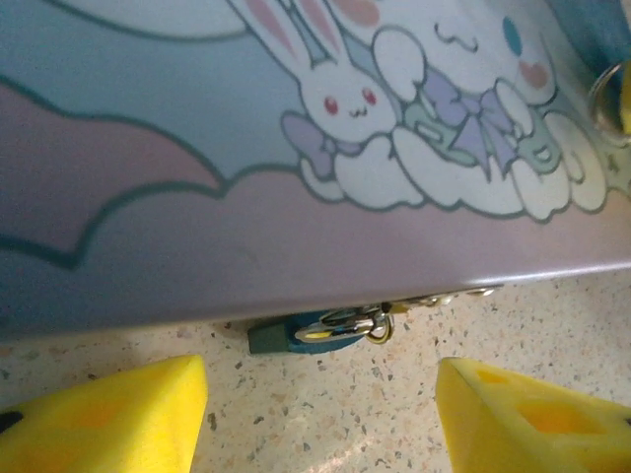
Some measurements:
The padlock at (315, 331) is farther from the camera than the spot at pixel (288, 75) by 4.1 centimetres.
The distance from the camera to the pale blue cartoon tin at (297, 147) comes out to 4.1 centimetres.
The spot at pixel (488, 443) has a depth from the camera of 6.7 centimetres.
In terms of distance to the camera, between the spot at pixel (538, 50) and the spot at pixel (429, 395) the larger belongs to the spot at pixel (429, 395).
From where the picture was taken, the spot at pixel (551, 131) is about 7.2 centimetres away.
Looking through the camera, the spot at pixel (519, 118) is about 6.7 centimetres away.
